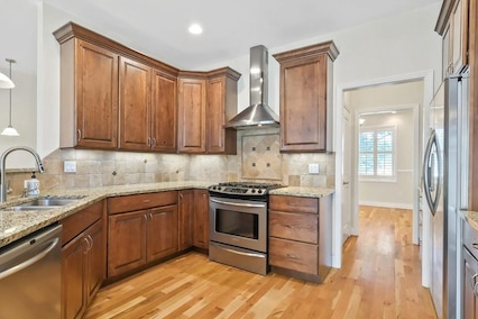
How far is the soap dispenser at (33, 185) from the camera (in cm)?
230.7
